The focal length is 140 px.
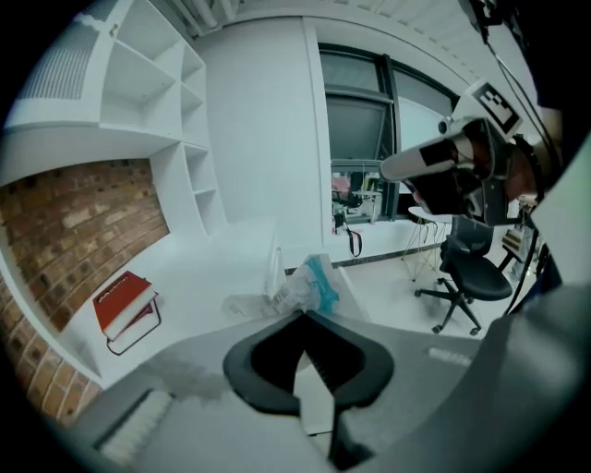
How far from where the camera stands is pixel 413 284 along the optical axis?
114.8 centimetres

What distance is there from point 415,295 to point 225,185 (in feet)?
6.385

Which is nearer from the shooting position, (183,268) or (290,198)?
(183,268)

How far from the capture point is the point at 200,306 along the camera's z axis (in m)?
0.286

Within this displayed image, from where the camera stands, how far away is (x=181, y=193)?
534 mm

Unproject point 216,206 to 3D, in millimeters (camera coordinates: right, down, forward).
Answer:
(-549, -220, 834)

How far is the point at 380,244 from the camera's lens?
1512 millimetres

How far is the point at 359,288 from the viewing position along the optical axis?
1.248 m

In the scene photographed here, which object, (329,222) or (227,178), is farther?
(329,222)

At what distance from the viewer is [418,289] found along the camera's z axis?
1.022 m

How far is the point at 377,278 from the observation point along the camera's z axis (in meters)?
1.325

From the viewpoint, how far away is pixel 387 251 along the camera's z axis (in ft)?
5.129

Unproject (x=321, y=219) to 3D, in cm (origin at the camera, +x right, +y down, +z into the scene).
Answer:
(21.1, -18.9, 129.0)

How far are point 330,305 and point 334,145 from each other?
1.716 metres

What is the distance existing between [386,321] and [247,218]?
143.2 centimetres

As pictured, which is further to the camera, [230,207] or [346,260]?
[346,260]

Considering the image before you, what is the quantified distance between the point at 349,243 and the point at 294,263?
2.070 ft

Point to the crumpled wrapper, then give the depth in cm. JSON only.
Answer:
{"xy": [304, 287], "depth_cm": 11.3}
